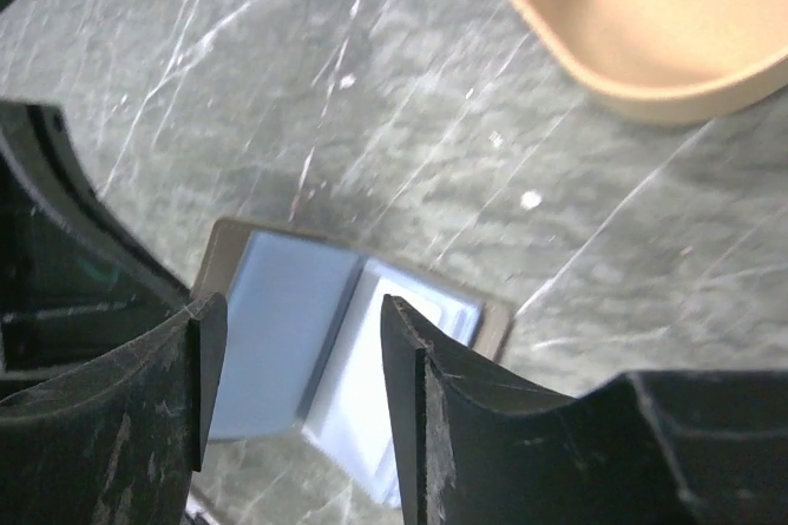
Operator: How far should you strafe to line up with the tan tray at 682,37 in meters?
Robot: 0.130 m to the right to line up with the tan tray at 682,37.
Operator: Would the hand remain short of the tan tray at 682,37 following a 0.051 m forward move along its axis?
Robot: Yes.
